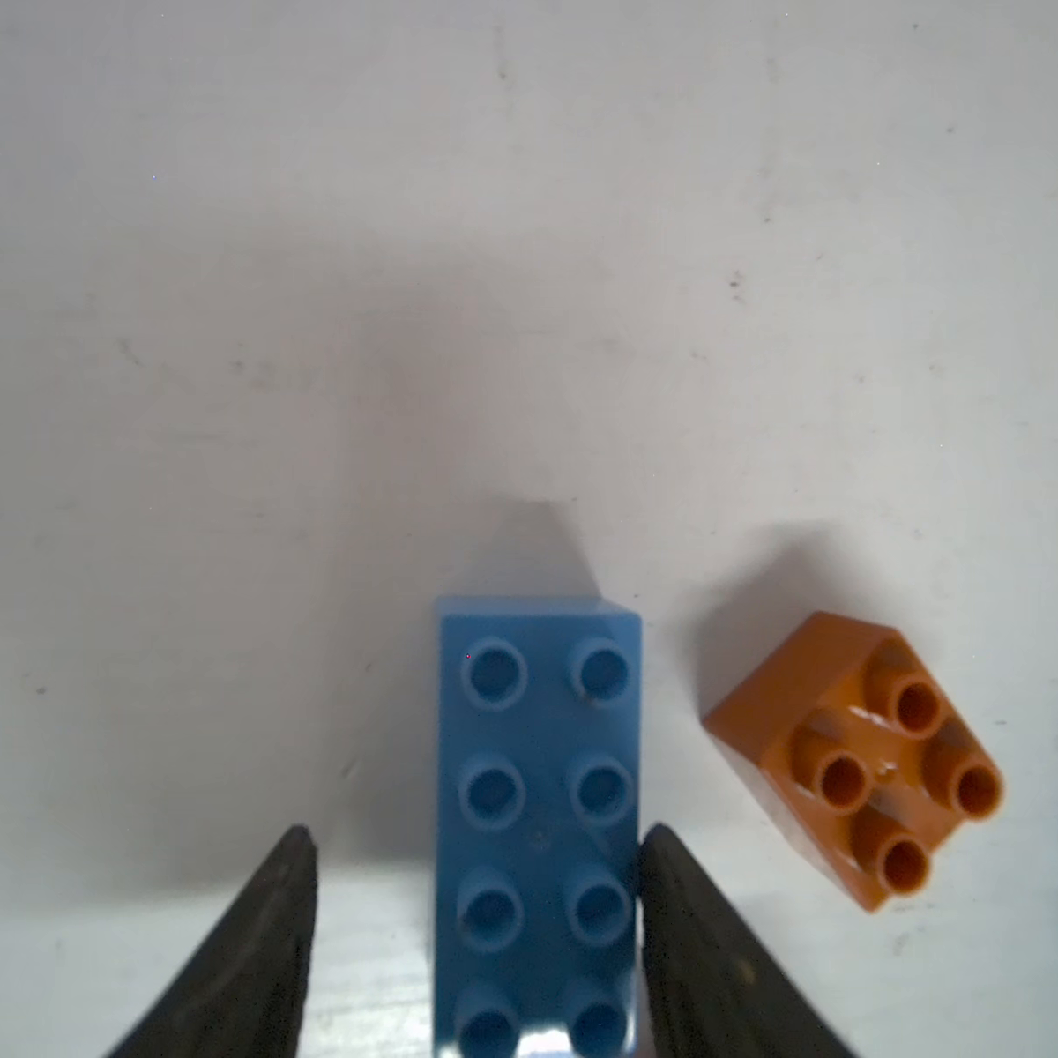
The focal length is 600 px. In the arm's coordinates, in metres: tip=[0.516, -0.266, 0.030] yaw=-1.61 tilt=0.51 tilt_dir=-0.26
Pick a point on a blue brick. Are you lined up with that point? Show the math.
Blue brick: at (538, 825)
Spot straight below the gripper: (470, 860)
Gap right in the image ≈ 0.009 m
Gap up in the image ≈ 0.007 m
Image right, in the arm's axes = (cos(yaw), sin(yaw)) = (cos(-1.61), sin(-1.61)) = (-0.039, -0.999)
Image up, in the arm's axes = (-sin(yaw), cos(yaw)) = (0.999, -0.039)
Move = gap right · image right + gap up · image up = 0.009 · (-0.039, -0.999) + 0.007 · (0.999, -0.039) = (0.007, -0.009) m
Target = tip + move = (0.516, -0.266) + (0.007, -0.009) = (0.523, -0.275) m
Length of the move = √(0.007² + (-0.009)²) = 0.011 m
Lined up (within 0.02 m)? 0.011 < 0.02, so yes
